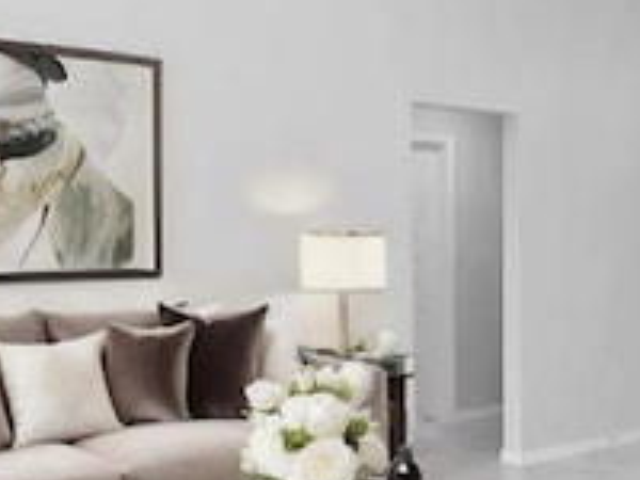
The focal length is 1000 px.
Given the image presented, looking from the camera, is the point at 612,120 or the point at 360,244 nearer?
the point at 360,244

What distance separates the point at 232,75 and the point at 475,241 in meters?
2.76

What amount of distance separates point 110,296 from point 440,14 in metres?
2.29

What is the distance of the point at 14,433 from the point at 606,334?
12.1 feet

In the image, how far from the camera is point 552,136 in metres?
5.59

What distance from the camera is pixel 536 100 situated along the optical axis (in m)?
5.52

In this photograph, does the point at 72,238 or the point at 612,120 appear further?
the point at 612,120

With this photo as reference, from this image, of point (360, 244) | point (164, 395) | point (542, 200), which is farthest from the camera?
point (542, 200)

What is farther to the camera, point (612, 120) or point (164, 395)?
point (612, 120)

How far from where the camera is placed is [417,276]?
21.6 ft

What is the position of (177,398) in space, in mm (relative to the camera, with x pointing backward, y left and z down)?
(-3655, 530, 582)

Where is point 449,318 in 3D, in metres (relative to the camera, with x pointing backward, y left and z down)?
(-6.59, -0.84, 0.51)

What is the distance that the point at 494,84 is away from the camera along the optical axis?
533 cm

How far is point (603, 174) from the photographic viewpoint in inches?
230

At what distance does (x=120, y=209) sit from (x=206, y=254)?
467 mm

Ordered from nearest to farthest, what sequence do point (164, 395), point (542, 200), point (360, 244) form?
point (164, 395)
point (360, 244)
point (542, 200)

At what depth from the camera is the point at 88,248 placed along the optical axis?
3.91 m

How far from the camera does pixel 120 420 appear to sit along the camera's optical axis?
353cm

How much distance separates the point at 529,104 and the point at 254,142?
180 cm

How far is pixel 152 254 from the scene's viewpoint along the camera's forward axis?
4093mm

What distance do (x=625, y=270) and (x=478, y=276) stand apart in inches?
40.9

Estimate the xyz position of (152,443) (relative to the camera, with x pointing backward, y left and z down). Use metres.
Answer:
(-3.27, 0.56, 0.67)

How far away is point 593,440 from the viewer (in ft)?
18.9
